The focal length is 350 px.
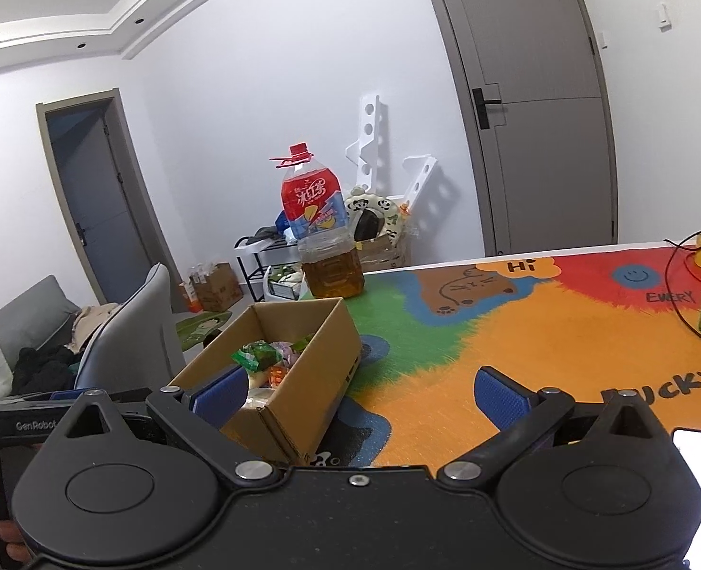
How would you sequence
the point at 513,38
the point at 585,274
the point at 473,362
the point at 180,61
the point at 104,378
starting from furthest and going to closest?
the point at 180,61 → the point at 513,38 → the point at 585,274 → the point at 104,378 → the point at 473,362

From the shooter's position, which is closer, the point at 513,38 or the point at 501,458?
the point at 501,458

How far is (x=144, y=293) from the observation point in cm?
56.6

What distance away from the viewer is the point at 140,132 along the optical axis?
7.603ft

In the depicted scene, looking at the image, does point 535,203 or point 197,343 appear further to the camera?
point 197,343

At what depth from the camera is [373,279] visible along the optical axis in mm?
718

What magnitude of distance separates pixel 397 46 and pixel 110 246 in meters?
2.69

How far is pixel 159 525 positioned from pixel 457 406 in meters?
0.36

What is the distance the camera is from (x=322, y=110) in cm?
192.6

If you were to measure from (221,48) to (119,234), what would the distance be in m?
1.71

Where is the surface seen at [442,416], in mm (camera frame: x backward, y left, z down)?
(-350, -97, 139)

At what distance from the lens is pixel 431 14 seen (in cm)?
147.5

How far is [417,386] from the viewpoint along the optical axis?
0.41 m

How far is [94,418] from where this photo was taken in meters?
0.07

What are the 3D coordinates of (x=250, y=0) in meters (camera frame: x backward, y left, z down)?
(-1.671, 0.654, -1.823)

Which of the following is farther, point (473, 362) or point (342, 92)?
point (342, 92)

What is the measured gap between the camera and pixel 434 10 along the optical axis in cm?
145.5

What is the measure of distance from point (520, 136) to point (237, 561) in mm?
2038

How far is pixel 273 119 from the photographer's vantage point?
2.04 m

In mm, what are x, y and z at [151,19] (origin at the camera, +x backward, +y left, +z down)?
(-1742, 1475, -1934)

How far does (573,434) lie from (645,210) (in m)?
1.80

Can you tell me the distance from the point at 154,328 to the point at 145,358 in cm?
6.6

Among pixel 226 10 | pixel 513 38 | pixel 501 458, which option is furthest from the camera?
pixel 226 10
